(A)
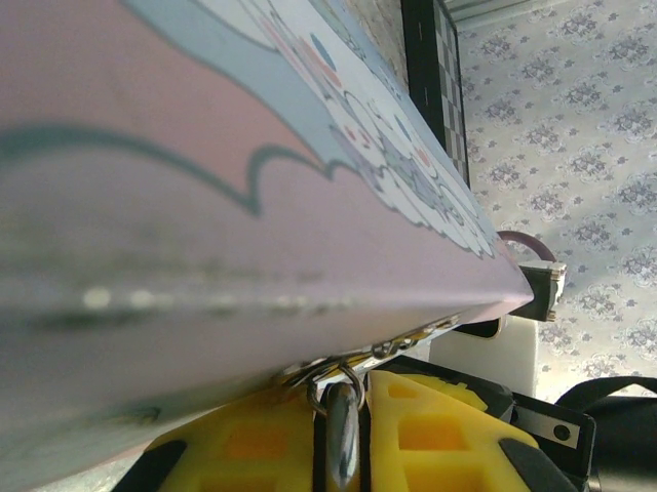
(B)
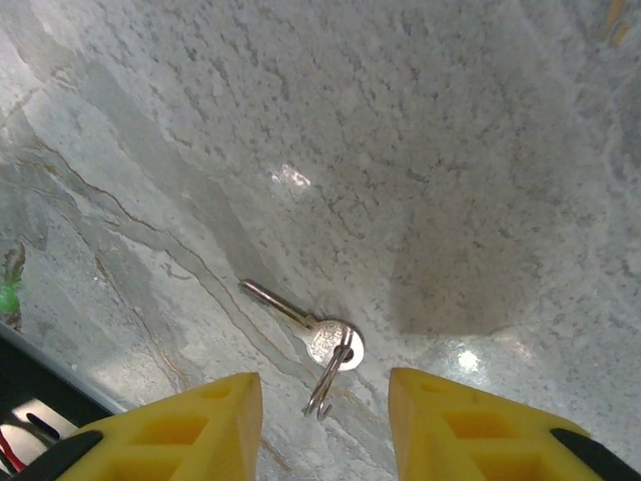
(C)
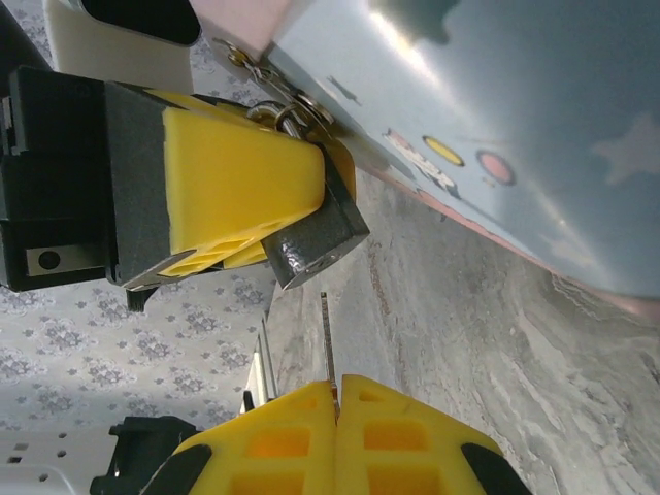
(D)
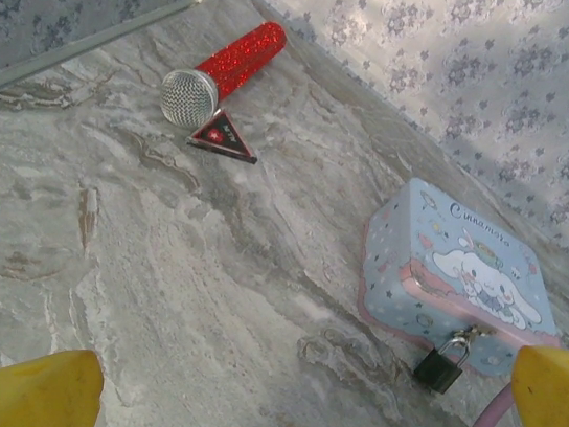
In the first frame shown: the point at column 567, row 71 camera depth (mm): 671
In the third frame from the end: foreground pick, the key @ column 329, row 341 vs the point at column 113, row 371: key @ column 329, row 341
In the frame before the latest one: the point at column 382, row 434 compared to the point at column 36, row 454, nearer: point at column 382, row 434
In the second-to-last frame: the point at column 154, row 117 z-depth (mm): 96
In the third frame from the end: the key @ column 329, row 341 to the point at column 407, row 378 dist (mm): 32
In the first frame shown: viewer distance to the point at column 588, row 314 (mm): 671
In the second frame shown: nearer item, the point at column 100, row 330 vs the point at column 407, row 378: point at column 407, row 378
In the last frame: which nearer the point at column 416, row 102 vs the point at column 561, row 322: point at column 561, row 322
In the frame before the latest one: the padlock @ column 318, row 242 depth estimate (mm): 102
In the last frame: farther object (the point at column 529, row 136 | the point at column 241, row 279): point at column 529, row 136
